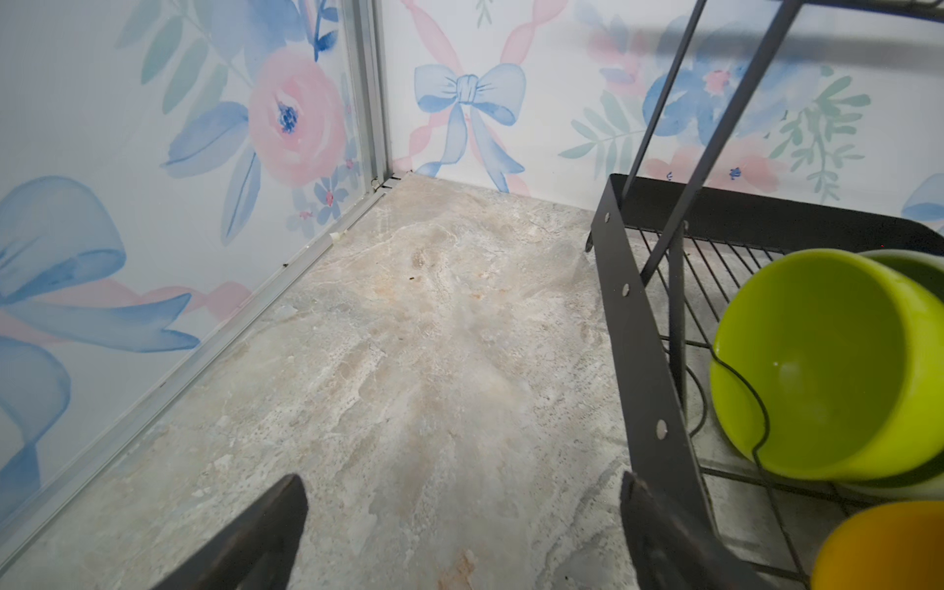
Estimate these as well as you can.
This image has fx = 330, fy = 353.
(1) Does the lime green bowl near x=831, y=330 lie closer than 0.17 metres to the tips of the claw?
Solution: no
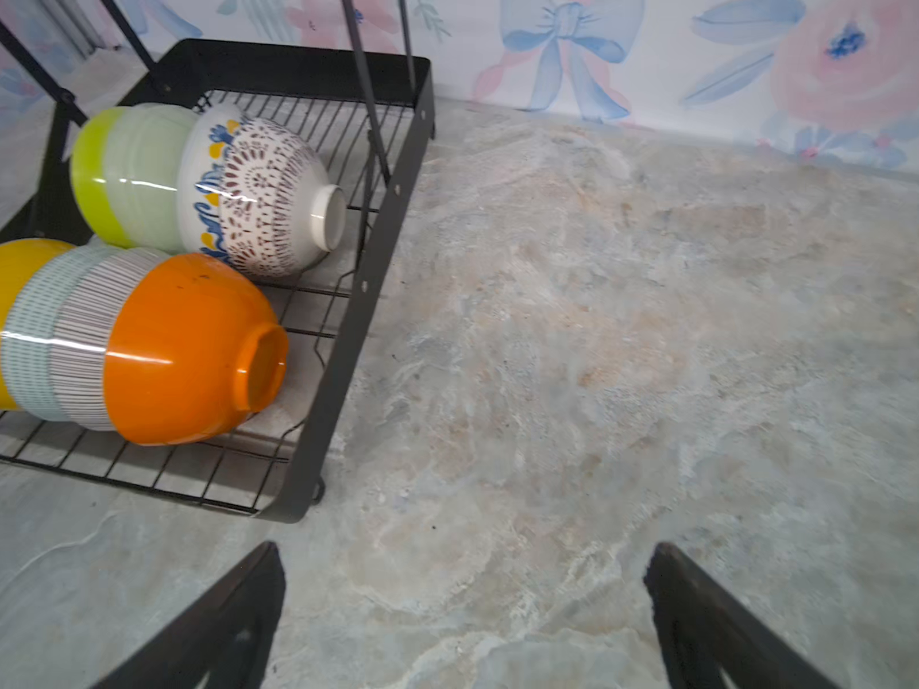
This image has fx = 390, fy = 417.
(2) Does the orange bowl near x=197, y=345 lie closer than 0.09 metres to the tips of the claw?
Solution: no
